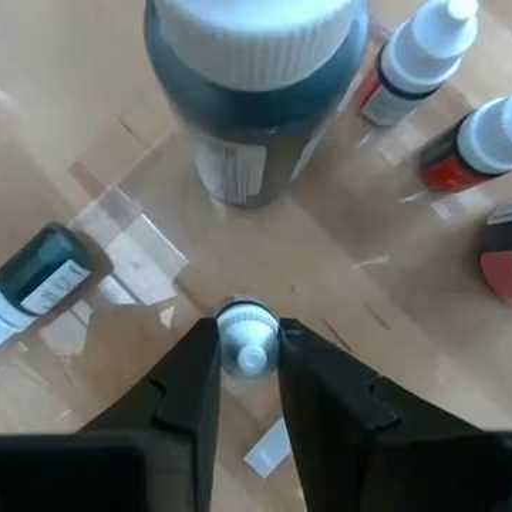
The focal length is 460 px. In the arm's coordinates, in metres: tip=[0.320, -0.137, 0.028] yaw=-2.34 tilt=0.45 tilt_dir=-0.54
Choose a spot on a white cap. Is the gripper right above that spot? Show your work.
White cap: at (252, 43)
Spot straight below the gripper: (255, 337)
Gap right in the image ≈ 0.000 m
Gap up in the image ≈ 0.039 m
Image right, in the arm's axes = (cos(yaw), sin(yaw)) = (cos(-2.34), sin(-2.34)) = (-0.696, -0.718)
Image up, in the arm's axes = (-sin(yaw), cos(yaw)) = (0.718, -0.696)
Move = gap right × image right + gap up × image up = 0.000 × (-0.696, -0.718) + 0.039 × (0.718, -0.696) = (0.028, -0.027) m
Target = tip + move = (0.320, -0.137) + (0.028, -0.027) = (0.348, -0.164) m
Distance to move = √(0.028² + (-0.027)²) = 0.039 m
Lined up (within 0.02 m)? 0.039 ≥ 0.02, so no
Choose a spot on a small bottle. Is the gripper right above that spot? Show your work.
Small bottle: at (50, 265)
Spot straight below the gripper: (255, 337)
Gap right in the image ≈ -0.059 m
Gap up in the image ≈ 0.018 m
Image right, in the arm's axes = (cos(yaw), sin(yaw)) = (cos(-2.34), sin(-2.34)) = (-0.696, -0.718)
Image up, in the arm's axes = (-sin(yaw), cos(yaw)) = (0.718, -0.696)
Move = gap right × image right + gap up × image up = -0.059 × (-0.696, -0.718) + 0.018 × (0.718, -0.696) = (0.054, 0.030) m
Target = tip + move = (0.320, -0.137) + (0.054, 0.030) = (0.374, -0.107) m
Distance to move = √(0.054² + 0.030²) = 0.062 m
Lined up (within 0.02 m)? 0.062 ≥ 0.02, so no
